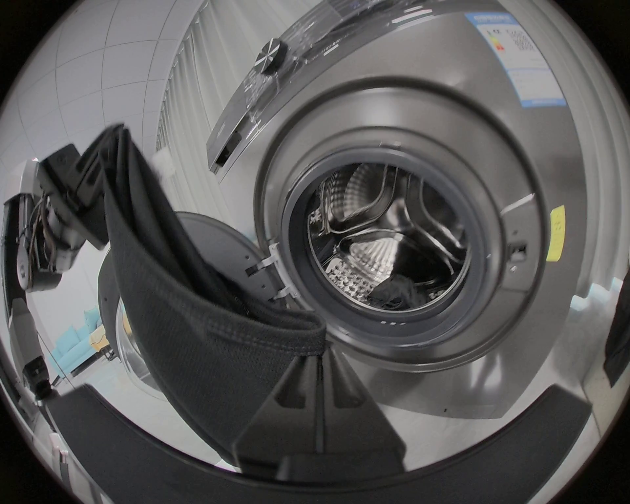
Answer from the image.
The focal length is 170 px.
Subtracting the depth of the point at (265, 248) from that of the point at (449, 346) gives -17 cm.
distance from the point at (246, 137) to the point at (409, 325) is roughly 44 cm
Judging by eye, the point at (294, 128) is 21 cm from the camera.
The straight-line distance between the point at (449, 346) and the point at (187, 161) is 216 cm.
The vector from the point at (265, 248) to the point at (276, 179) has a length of 16 cm.
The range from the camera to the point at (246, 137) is 25 cm.
